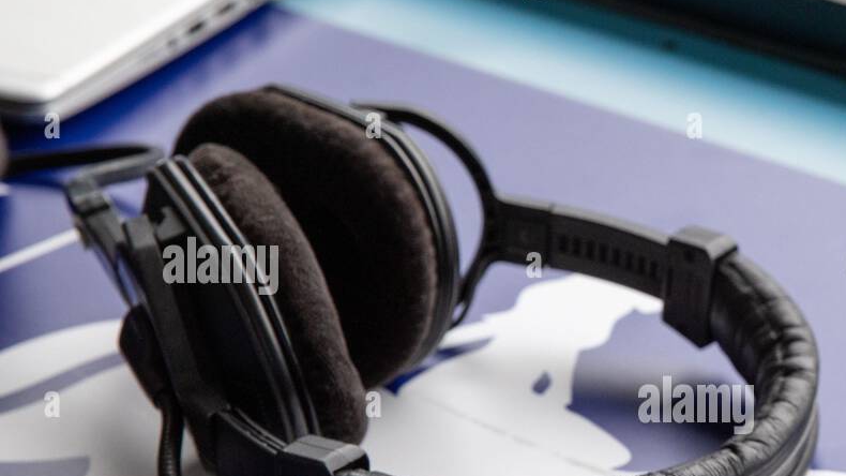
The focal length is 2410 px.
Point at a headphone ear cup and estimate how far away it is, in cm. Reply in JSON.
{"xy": [288, 296], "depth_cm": 58.8}
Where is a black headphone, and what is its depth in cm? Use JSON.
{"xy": [389, 326], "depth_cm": 63.1}
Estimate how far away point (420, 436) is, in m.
0.656
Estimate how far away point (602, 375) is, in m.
0.686
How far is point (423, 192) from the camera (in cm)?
62.8
